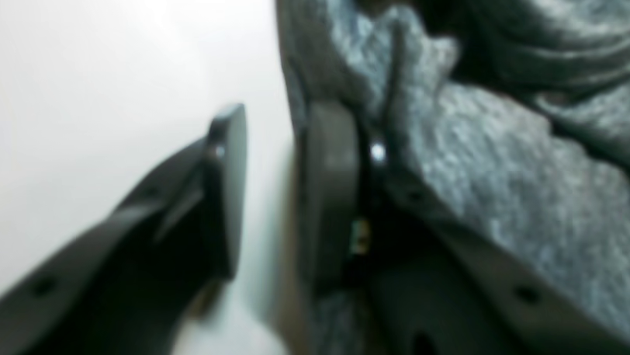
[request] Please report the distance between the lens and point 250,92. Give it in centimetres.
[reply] Depth: 11.7 cm.
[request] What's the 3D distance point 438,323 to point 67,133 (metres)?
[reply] Looks like 0.096 m.
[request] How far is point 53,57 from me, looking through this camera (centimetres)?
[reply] I'd say 10.1 cm.
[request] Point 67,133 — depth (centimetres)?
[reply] It's 10.3 cm away.
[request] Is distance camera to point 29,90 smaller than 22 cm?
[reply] yes
